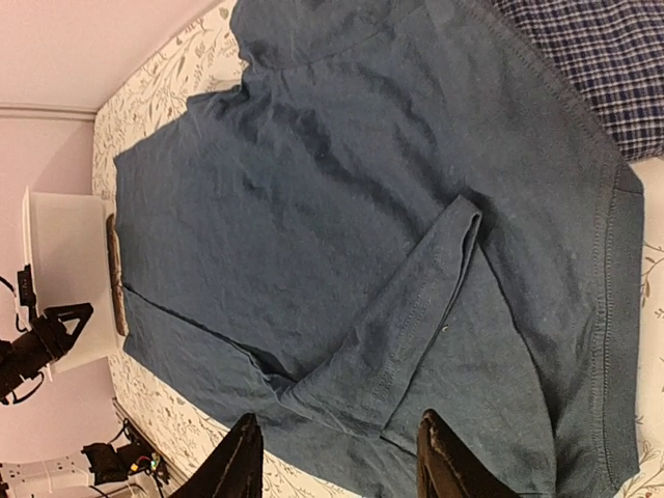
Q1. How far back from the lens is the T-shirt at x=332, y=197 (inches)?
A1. 9.7

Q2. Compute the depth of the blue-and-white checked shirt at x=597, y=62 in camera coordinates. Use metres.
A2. 0.120

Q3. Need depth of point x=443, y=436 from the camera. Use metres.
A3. 0.074

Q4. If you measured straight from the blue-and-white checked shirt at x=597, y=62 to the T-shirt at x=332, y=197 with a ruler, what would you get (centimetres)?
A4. 18.6

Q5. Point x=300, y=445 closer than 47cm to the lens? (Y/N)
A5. Y

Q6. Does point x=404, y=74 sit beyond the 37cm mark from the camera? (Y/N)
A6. N

